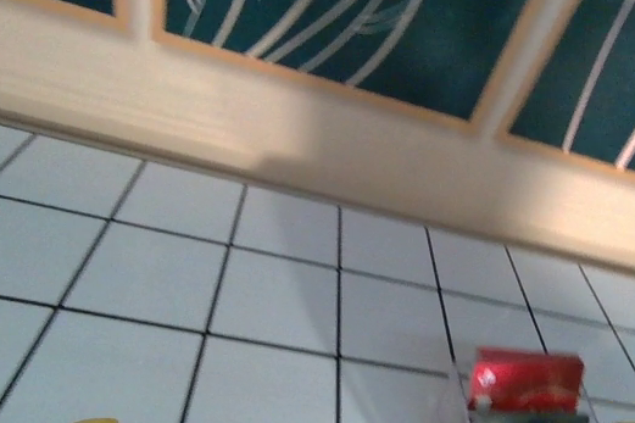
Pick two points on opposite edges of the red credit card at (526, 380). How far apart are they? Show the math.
Physical span ≈ 3.7 cm
Endpoints: (524, 410), (529, 353)
Span in the image = √((529 - 524)² + (410 - 353)²) = 57 px
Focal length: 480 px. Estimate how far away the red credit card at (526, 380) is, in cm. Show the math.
Distance = focal length × physical span / span in the image = 480 × 3.7 / 57 = 31.2 cm
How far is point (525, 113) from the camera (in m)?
0.495
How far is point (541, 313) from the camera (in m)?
0.486
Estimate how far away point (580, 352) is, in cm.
45.9
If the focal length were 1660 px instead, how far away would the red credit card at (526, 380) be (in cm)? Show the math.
Distance = focal length × physical span / span in the image = 1660 × 3.7 / 57 = 107.8 cm
